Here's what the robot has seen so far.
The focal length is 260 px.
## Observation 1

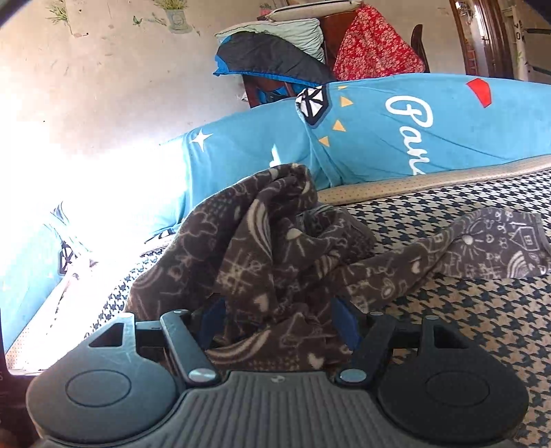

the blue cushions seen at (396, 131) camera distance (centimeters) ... 35.9
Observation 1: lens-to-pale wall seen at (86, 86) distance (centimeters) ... 63.9
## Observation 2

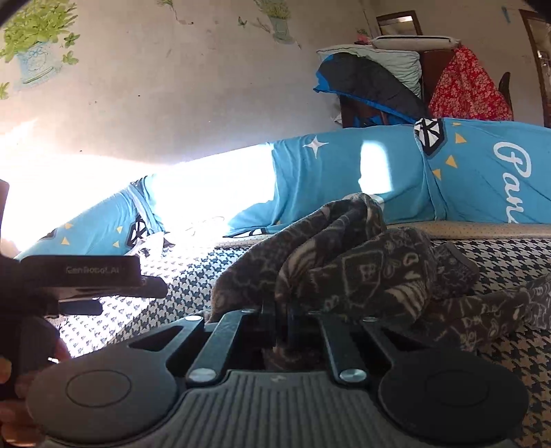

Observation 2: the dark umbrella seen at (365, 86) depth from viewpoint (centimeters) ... 100.2
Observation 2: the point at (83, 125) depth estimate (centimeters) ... 59.4
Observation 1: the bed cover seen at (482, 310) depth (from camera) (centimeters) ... 19.3
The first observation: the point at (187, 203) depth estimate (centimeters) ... 47.0
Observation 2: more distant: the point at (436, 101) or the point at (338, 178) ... point at (436, 101)
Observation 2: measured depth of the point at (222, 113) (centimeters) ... 96.4
